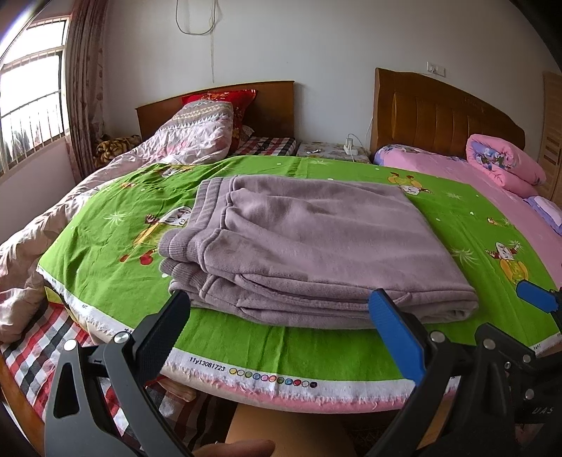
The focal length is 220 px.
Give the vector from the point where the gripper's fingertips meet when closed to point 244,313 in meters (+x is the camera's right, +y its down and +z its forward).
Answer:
(-0.028, 0.028, 0.029)

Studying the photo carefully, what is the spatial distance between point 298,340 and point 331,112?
5.469ft

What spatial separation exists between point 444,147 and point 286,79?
1320 mm

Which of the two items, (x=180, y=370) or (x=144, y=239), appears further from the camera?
(x=144, y=239)

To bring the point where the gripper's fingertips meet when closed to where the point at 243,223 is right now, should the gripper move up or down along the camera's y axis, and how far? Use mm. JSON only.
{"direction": "up", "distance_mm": 45}

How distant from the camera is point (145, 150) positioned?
1219mm

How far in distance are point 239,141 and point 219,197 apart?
48.35 inches

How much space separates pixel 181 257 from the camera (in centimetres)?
17.7

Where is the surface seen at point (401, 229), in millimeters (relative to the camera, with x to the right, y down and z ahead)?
(138, -5, 220)

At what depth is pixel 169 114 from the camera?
5.033 ft

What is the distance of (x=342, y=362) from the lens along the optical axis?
14.9 centimetres

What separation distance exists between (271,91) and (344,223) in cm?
156.7

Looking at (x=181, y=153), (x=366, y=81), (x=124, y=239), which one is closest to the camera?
(x=124, y=239)

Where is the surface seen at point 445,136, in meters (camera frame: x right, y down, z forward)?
(1.273, -0.743, 1.183)

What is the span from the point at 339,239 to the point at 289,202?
7.4cm

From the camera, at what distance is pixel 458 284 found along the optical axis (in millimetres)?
150

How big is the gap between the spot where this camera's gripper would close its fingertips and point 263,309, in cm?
4.2

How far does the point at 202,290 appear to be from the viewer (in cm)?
16.9

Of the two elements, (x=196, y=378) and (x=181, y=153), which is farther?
(x=181, y=153)

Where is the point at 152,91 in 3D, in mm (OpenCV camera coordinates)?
(-1180, -1309, 1446)

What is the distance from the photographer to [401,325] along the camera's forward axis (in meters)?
0.07

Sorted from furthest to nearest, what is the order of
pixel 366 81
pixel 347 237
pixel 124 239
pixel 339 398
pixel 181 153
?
pixel 366 81
pixel 181 153
pixel 124 239
pixel 347 237
pixel 339 398

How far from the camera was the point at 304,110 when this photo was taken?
4.826ft

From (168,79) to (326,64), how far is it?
4.388ft

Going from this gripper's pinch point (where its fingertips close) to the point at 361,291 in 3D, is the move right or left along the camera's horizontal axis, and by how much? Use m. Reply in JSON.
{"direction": "right", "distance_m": 0.060}

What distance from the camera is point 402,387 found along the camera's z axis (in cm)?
12.1
